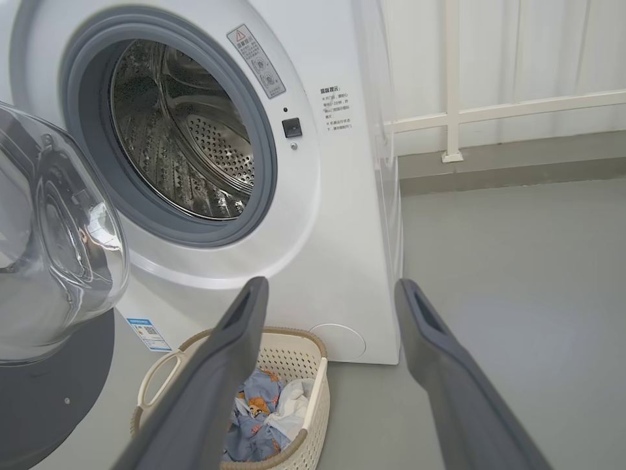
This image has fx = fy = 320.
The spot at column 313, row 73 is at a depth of 331mm.
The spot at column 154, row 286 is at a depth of 596mm.
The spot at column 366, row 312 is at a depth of 500mm.
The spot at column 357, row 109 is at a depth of 340mm.
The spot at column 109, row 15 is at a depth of 365mm.
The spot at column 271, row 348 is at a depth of 567mm.
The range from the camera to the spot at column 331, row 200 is 407mm.
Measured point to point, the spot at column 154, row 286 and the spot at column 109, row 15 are 424mm apart.
